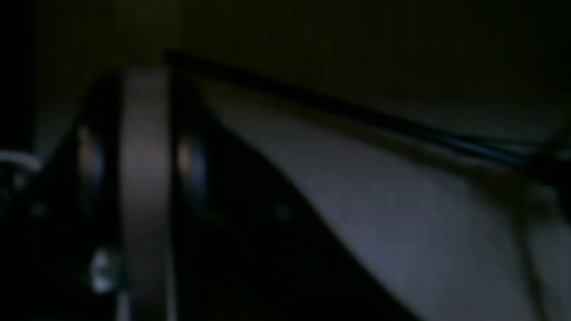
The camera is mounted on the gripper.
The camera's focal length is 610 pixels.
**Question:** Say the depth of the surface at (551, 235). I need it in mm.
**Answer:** Approx. 622 millimeters.

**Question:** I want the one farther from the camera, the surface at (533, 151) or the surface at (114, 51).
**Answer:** The surface at (533, 151).

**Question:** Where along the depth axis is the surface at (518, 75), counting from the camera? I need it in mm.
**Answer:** Approx. 623 millimeters.

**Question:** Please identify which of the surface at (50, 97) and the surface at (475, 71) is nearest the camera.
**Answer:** The surface at (50, 97).

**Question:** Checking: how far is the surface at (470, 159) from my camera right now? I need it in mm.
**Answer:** Approx. 604 millimeters.

